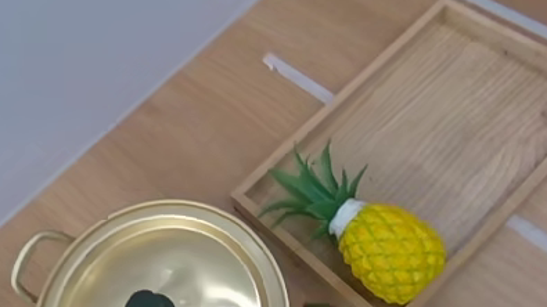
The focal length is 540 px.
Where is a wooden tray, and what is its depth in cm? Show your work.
Pixel: (468, 108)
Edges: (356, 78), (505, 219)
Span in the image = √((505 − 356)² + (219 − 78)²) = 205 px
Real span ≈ 16.0 cm
Distance from the camera = focal length × real span ÷ span in the image = 540 × 16.0 ÷ 205 = 42.1 cm
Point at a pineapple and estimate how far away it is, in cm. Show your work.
Pixel: (392, 249)
Edges: (280, 170), (435, 276)
Span in the image = √((435 − 280)² + (276 − 170)²) = 188 px
Real span ≈ 12.5 cm
Distance from the camera = focal length × real span ÷ span in the image = 540 × 12.5 ÷ 188 = 35.9 cm
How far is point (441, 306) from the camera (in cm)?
38.1
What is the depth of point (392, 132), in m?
0.44
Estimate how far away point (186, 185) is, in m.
0.47
